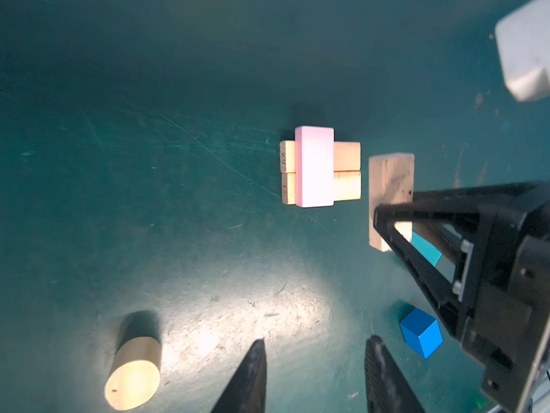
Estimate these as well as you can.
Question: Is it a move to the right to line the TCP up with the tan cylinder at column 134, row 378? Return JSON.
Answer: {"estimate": false}

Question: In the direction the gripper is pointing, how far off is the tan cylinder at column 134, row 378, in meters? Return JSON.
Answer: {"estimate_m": 0.046}

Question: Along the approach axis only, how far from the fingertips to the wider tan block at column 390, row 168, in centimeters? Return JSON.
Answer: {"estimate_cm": 9.1}

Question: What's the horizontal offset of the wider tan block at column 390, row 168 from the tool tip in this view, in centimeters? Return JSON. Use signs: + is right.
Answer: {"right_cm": 4.7}

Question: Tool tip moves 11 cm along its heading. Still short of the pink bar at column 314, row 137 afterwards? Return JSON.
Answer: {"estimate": true}

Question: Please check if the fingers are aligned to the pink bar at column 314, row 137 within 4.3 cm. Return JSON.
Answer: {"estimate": true}

